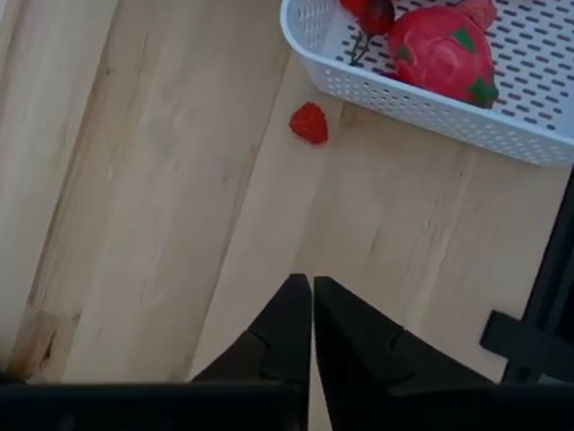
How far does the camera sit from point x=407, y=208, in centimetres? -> Around 29 cm
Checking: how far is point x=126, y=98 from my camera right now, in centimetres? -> Around 32 cm
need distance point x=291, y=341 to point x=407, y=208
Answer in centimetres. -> Around 24 cm
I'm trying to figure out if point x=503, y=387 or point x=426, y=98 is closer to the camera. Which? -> Point x=503, y=387
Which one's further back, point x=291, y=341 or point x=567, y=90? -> Point x=567, y=90
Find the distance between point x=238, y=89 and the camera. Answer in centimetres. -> Around 31 cm
